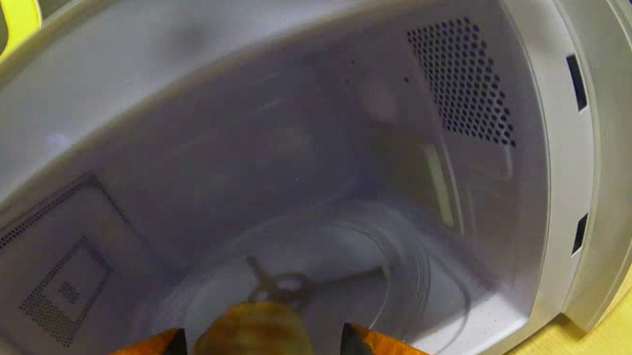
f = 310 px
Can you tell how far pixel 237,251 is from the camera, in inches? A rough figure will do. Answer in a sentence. In camera coordinates, pixel 237,251 has a depth of 10 inches.
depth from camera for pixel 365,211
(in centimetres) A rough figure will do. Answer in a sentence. Measured from the camera, pixel 365,211 is 26 centimetres away.
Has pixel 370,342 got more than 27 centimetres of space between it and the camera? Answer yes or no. No
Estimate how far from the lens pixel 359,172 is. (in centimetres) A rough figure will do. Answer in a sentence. Looking through the camera, pixel 359,172 is about 28 centimetres away.
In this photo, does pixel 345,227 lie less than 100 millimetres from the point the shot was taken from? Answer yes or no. No
